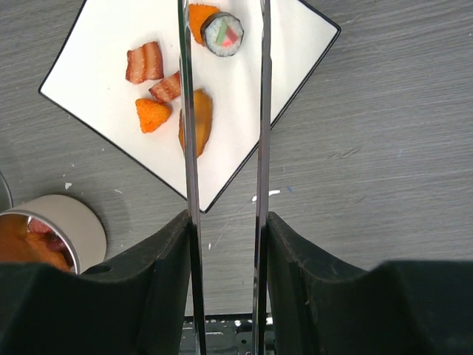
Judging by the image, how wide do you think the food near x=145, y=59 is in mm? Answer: 34 millimetres
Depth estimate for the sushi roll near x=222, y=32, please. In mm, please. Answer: 249 millimetres
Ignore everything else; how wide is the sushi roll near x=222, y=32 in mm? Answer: 36 millimetres
